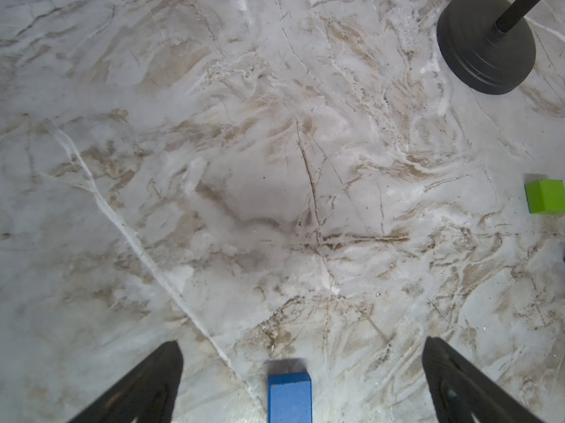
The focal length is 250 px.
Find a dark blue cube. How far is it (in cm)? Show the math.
Location: (289, 397)
Opposite edges: (268, 397), (312, 396)
Span in the image = sqrt((312 - 268)^2 + (397 - 396)^2) = 44 px
Real span ≈ 3.0 cm
Depth = focal length * real span / span in the image = 250 * 3.0 / 44 = 17.0 cm
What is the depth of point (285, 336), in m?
0.186
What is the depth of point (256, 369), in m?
0.178
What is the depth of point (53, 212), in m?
0.171
